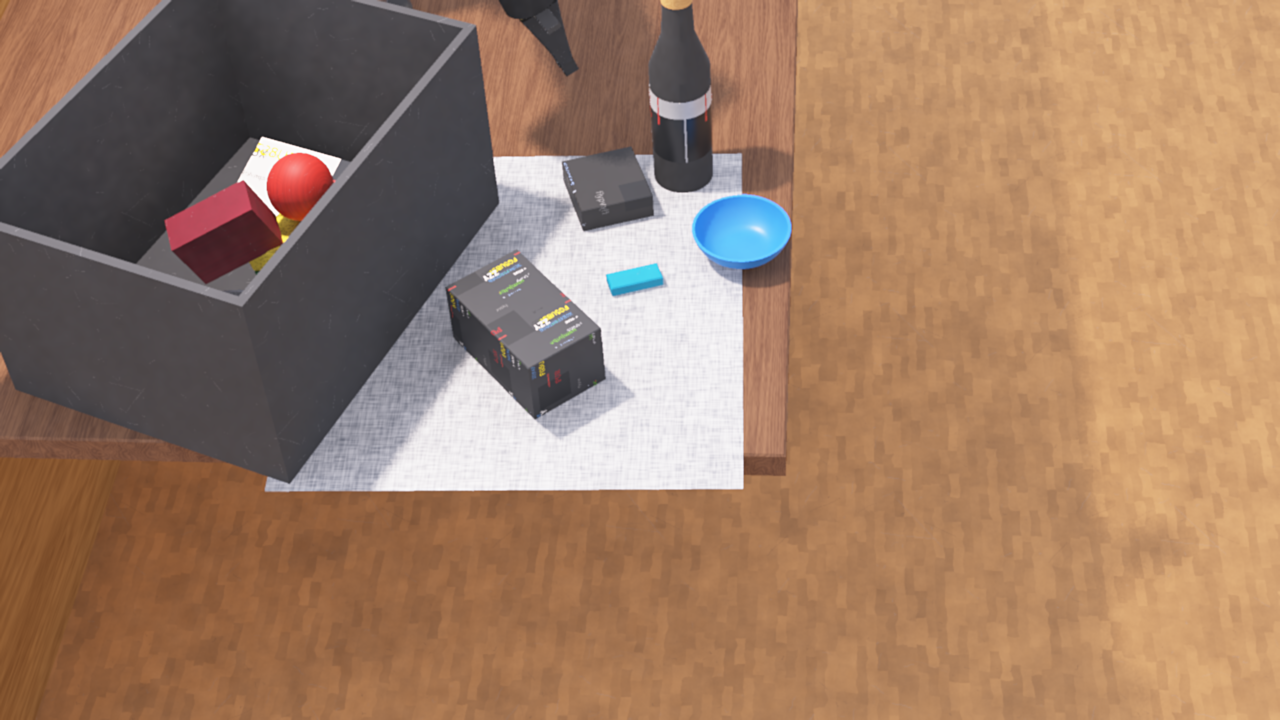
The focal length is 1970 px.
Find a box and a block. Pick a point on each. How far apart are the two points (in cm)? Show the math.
Box: pixel (526, 333), depth ≈ 175.9 cm
Block: pixel (634, 279), depth ≈ 188.2 cm
Difference in the image plane ≈ 11.0 cm
Depth difference = 188.2 − 175.9 = 12.3 cm
Distance = √(difference in the image plane² + depth difference²) = √(11.0² + 12.3²) = 16.5 cm
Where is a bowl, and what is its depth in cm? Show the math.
Pixel: (741, 231)
Edges: (692, 232), (790, 232)
Size in the image = 790 − 692 = 98 px
True size ≈ 9.5 cm
Distance = focal length × true size ÷ size in the image = 1970 × 9.5 ÷ 98 = 191.0 cm
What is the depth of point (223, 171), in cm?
203.4
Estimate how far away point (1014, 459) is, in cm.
259.7
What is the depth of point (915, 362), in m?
2.726
